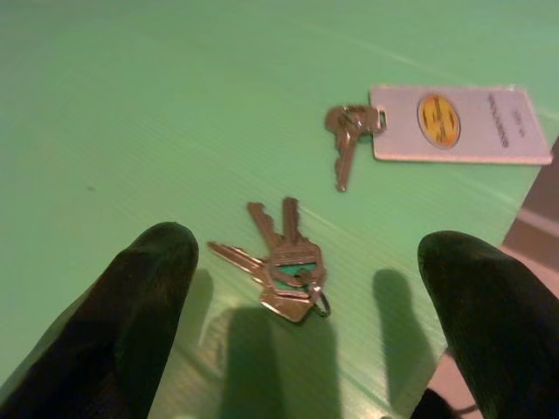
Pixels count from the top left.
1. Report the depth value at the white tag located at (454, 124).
The camera is 19.2 centimetres from the white tag located at (454, 124).
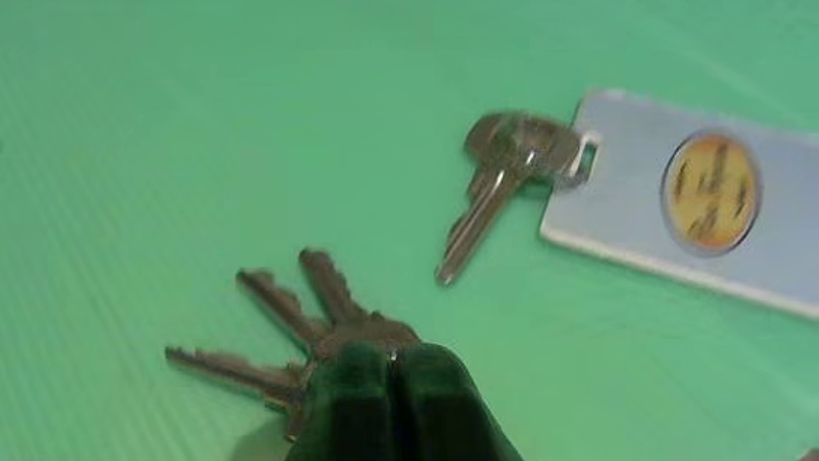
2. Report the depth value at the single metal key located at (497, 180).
The camera is 15.4 centimetres from the single metal key located at (497, 180).
